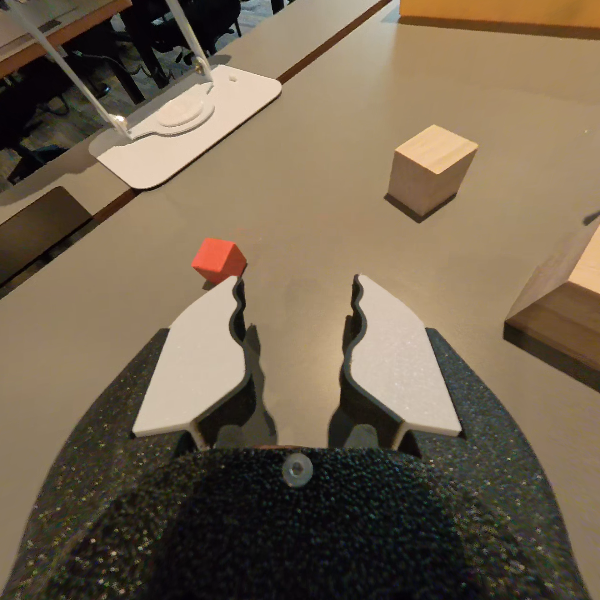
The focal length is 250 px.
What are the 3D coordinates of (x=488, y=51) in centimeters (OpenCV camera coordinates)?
(21.2, -27.9, 28.3)

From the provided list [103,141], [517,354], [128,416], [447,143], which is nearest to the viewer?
[128,416]

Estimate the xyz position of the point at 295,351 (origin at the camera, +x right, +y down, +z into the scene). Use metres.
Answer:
(-0.003, 0.034, 0.167)

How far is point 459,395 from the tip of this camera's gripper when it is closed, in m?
0.09

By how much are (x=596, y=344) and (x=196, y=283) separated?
24.6cm

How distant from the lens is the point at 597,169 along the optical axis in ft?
0.63

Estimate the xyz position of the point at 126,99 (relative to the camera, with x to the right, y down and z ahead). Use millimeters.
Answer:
(-1529, -1760, 2213)

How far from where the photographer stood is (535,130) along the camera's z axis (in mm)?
219

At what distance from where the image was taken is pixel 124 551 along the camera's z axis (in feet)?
0.13

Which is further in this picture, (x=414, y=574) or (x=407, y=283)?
(x=407, y=283)

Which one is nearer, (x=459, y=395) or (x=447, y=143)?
(x=459, y=395)

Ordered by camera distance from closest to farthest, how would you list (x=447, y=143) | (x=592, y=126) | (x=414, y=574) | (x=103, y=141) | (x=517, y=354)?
(x=414, y=574), (x=517, y=354), (x=447, y=143), (x=592, y=126), (x=103, y=141)

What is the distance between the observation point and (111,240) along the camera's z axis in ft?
0.80

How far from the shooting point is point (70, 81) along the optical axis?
1314mm

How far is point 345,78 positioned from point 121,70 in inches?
65.78

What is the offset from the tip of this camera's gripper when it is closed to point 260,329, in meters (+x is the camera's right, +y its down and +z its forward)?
(-0.028, 0.030, 0.034)

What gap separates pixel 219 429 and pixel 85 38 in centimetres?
168.1

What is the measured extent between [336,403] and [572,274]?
5.01 inches

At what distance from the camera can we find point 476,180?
0.20m

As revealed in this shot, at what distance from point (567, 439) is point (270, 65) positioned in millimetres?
490

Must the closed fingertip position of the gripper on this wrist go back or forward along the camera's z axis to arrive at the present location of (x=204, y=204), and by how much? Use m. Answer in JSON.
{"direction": "forward", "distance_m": 0.103}

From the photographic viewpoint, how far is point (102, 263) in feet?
0.76

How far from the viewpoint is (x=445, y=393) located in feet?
0.23

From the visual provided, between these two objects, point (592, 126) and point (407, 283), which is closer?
point (407, 283)

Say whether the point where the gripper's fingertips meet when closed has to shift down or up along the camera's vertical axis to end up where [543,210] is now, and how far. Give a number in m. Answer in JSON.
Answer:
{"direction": "up", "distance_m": 0.056}

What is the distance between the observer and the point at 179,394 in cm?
6.8

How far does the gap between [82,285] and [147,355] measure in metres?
0.21
